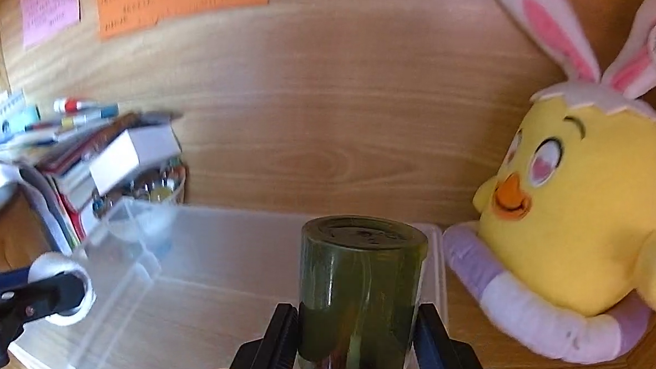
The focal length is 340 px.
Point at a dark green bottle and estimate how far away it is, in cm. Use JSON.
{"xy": [360, 266], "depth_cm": 9.2}
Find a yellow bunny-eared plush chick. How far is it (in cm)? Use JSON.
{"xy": [576, 211], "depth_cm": 15.0}
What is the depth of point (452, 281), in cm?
27.4
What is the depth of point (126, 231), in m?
0.247
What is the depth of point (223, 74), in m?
0.276
